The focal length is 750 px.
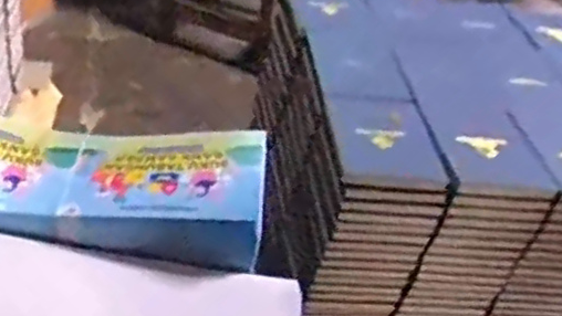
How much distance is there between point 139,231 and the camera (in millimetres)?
559

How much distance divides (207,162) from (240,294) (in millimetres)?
110

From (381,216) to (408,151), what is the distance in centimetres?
11.4

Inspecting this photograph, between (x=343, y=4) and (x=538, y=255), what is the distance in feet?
1.934

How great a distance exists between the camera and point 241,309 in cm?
55.0

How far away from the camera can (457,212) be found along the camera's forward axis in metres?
1.115

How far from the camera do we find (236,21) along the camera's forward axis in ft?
9.390

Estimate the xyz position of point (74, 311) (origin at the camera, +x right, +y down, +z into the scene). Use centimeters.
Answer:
(-14.9, 11.0, 52.2)

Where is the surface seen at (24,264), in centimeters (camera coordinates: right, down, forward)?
(-18.6, 7.7, 52.4)

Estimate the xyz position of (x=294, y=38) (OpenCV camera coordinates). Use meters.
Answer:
(0.023, -0.222, 1.434)

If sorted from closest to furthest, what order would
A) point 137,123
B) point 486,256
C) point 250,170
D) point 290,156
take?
point 250,170 → point 290,156 → point 486,256 → point 137,123

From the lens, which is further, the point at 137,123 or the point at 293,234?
the point at 137,123

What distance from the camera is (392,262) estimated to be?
1181mm

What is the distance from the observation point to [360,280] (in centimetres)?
120.6

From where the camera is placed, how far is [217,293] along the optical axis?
21.65 inches

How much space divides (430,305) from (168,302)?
0.793 meters

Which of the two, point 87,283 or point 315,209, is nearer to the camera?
point 87,283

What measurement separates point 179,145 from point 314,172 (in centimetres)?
47.8

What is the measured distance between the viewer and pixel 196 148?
0.611 metres

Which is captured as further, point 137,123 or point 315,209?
point 137,123

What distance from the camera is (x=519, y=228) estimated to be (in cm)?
114.7

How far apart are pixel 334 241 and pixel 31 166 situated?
645mm

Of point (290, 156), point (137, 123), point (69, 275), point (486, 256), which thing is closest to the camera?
point (69, 275)
